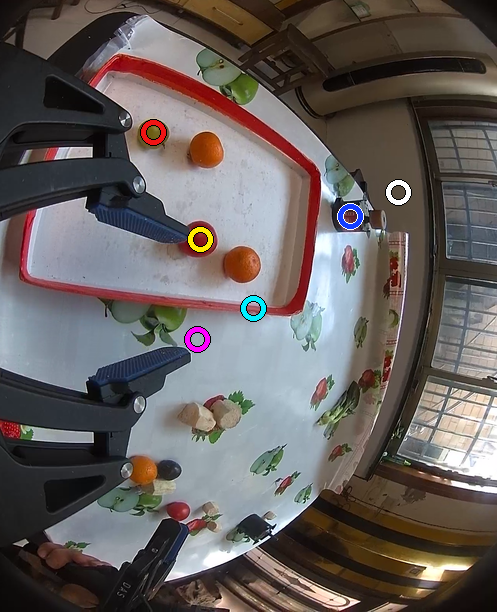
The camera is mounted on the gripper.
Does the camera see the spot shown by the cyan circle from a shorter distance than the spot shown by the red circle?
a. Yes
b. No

b.

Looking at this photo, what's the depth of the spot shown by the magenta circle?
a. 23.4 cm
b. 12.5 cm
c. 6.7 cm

a.

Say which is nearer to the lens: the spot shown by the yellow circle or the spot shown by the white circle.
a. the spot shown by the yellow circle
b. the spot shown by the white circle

a.

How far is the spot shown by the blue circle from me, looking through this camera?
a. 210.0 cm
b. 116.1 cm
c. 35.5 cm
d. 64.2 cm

c.

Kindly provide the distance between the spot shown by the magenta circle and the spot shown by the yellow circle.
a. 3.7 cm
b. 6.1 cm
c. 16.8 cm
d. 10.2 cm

d.

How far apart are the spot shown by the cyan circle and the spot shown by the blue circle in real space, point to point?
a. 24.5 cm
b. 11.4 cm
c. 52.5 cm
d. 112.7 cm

a.

